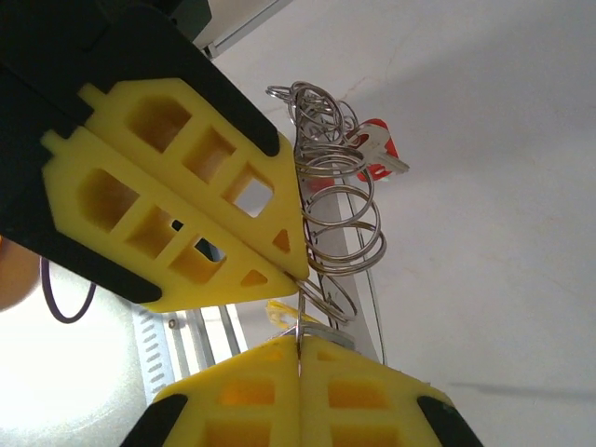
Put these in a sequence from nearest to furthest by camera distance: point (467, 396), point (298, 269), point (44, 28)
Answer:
point (44, 28), point (298, 269), point (467, 396)

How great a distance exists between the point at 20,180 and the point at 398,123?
349mm

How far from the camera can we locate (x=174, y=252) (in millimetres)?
81

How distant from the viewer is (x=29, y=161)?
0.225 ft

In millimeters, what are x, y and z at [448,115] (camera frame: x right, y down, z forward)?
(146, -104, 349)

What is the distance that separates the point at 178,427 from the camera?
0.182 feet

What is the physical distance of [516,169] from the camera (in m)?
0.306

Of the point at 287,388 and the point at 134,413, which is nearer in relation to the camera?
the point at 287,388

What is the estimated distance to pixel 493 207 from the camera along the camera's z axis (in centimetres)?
30.4

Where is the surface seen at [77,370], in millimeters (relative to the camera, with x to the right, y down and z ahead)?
(-256, 172, 425)

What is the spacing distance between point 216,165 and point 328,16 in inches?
18.08

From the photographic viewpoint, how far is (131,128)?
0.242ft

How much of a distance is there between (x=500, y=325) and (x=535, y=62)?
0.241 metres

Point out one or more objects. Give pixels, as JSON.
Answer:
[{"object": "red-tagged key", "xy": [377, 154]}, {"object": "keyring", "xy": [340, 219]}]

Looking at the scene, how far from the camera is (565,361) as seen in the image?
0.249 meters

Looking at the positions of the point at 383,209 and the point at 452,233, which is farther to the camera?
the point at 383,209

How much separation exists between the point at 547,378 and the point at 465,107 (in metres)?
0.237

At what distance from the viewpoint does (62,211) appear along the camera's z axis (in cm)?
7.2
